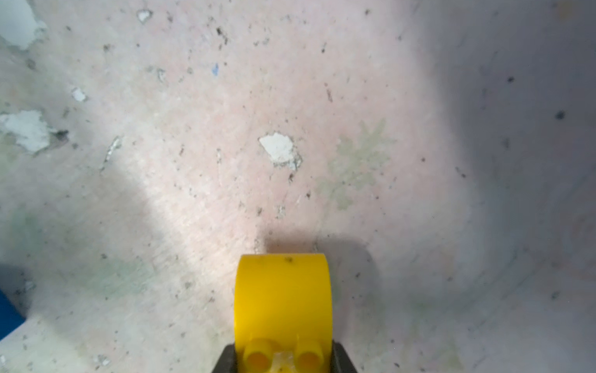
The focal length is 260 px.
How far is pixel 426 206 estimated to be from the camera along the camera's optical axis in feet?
0.37

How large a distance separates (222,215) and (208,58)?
2.15 inches

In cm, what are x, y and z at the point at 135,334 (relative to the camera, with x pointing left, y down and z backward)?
(7.5, 6.4, -11.2)

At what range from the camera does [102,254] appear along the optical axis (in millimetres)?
104

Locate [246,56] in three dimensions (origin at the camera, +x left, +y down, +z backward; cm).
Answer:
(1.9, -4.3, -9.6)

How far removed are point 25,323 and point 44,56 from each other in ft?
0.35

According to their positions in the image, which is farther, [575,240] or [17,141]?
[575,240]

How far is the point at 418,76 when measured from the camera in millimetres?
103

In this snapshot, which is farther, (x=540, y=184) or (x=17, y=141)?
(x=540, y=184)

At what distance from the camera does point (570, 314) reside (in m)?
0.13

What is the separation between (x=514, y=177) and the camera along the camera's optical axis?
4.50 inches

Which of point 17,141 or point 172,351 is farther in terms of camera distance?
point 172,351

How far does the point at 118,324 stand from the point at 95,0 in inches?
4.73

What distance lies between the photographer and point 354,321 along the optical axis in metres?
0.12

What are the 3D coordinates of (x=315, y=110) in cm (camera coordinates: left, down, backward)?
(-0.6, -2.6, -10.2)

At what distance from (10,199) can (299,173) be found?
0.381 ft

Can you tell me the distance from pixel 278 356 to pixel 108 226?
83 millimetres

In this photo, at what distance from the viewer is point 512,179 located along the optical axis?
0.376ft

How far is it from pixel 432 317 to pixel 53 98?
0.18 m

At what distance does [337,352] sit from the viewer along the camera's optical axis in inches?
3.31

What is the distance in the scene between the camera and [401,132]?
106 millimetres
